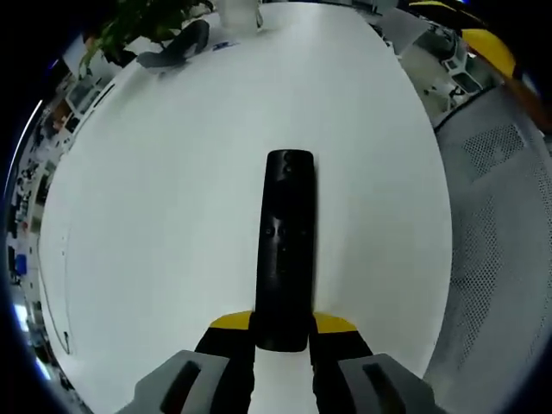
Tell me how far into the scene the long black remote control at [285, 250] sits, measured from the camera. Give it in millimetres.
113 millimetres
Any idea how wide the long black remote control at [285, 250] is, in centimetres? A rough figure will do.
4 centimetres
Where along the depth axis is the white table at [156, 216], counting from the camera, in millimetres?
151 millimetres
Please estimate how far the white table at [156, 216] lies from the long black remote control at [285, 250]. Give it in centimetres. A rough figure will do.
14 centimetres
